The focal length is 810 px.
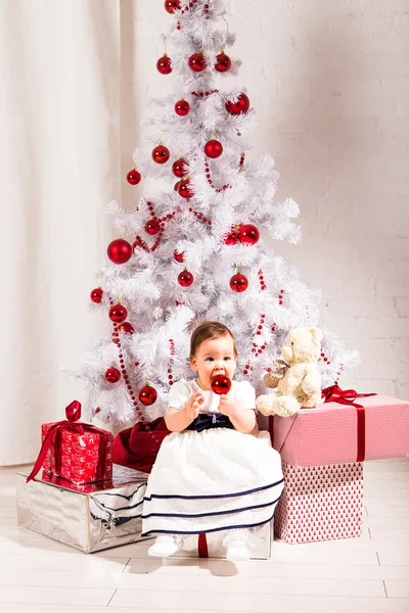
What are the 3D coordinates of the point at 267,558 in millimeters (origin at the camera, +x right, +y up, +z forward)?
(165, -662, 2127)

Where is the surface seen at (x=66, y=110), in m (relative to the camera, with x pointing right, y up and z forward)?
(-0.56, 0.79, 3.29)

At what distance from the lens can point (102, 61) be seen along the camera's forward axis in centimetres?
336

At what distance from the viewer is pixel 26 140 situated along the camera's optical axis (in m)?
3.25

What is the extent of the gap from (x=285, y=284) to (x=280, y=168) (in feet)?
3.03

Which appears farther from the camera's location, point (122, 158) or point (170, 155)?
point (122, 158)

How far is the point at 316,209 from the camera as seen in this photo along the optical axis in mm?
3383

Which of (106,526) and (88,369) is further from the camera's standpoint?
(88,369)

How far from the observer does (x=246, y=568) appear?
2.06 m

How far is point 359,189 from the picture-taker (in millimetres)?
3365

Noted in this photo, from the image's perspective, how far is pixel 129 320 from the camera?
8.89ft

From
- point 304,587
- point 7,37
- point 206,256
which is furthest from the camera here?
point 7,37

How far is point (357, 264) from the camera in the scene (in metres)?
3.38

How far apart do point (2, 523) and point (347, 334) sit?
1.62 m

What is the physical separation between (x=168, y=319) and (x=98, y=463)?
55cm

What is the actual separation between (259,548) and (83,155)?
6.10ft

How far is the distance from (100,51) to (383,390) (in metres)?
1.84

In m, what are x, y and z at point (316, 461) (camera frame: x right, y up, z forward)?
(0.30, -0.42, 2.20)

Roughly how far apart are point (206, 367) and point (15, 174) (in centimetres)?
147

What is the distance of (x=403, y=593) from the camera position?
6.20 feet

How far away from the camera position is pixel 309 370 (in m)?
2.22

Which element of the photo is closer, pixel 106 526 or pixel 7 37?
pixel 106 526

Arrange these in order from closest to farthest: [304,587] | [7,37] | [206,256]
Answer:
1. [304,587]
2. [206,256]
3. [7,37]
